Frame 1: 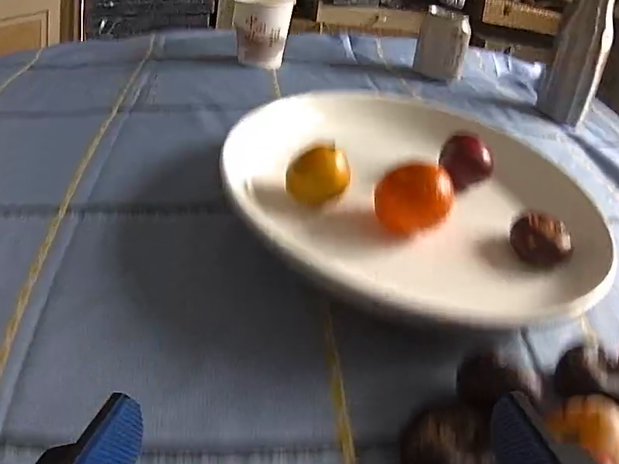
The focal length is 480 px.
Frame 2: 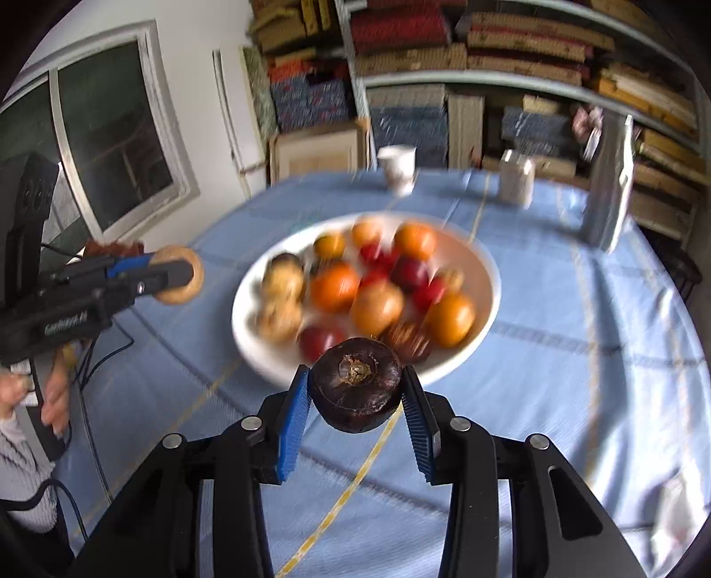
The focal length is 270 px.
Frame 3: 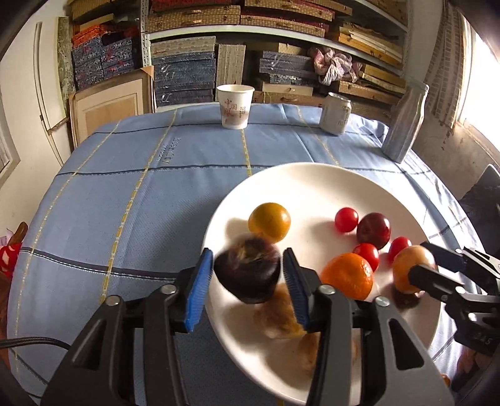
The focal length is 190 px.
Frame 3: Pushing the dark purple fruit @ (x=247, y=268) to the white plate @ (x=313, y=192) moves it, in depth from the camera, farther
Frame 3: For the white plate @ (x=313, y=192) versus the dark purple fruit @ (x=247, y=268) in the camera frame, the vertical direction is up.
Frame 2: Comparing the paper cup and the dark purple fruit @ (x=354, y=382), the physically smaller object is the dark purple fruit.
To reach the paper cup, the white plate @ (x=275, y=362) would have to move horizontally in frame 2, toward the right.
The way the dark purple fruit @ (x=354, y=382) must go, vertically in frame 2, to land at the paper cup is up.
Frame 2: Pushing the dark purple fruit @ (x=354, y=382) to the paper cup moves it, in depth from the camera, farther
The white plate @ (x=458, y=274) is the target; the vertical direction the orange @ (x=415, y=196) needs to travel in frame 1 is down.
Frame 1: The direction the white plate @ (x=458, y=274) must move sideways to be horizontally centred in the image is left.
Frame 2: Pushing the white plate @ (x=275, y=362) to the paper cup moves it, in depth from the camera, farther
